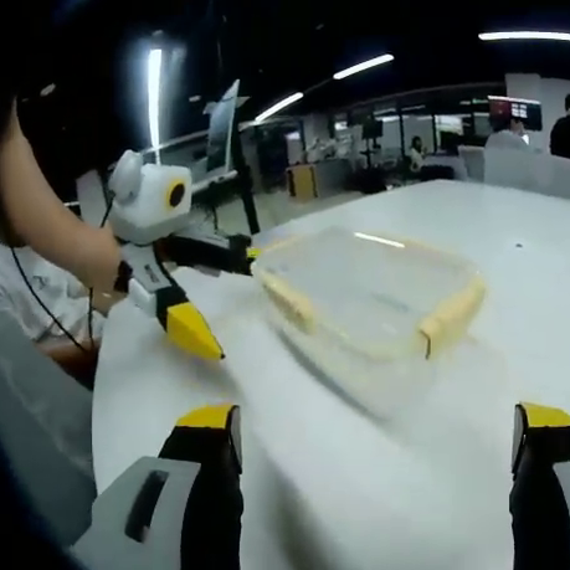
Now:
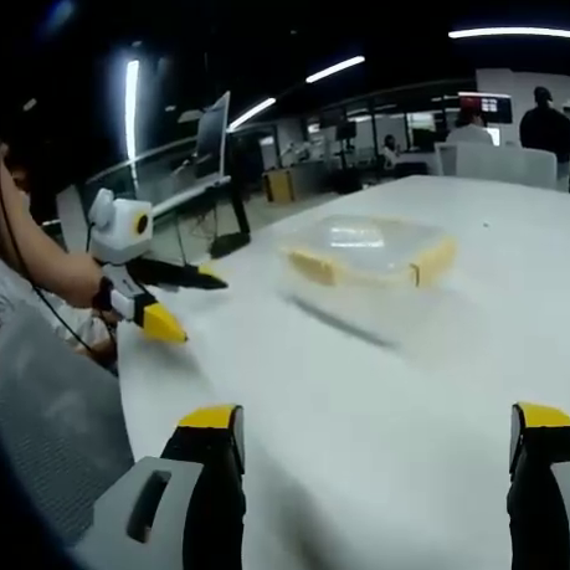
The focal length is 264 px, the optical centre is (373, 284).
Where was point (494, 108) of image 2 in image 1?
[524, 114]
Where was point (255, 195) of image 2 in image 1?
[278, 189]
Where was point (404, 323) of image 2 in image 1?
[407, 385]
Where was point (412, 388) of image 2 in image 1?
[403, 485]
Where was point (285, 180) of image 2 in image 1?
[308, 176]
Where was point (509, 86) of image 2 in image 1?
[538, 92]
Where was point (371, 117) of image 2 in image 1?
[399, 117]
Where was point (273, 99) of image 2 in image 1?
[301, 94]
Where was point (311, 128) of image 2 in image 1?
[338, 125]
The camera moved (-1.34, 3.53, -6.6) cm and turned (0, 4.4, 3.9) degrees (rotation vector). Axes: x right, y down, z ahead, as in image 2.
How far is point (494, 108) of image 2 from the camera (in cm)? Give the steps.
In image 1: (524, 114)
Lens distortion: too large to triangulate
Depth ~ 249.6 cm
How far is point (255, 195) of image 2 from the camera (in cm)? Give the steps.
In image 1: (278, 189)
Lens distortion: too large to triangulate
Depth ~ 487.0 cm
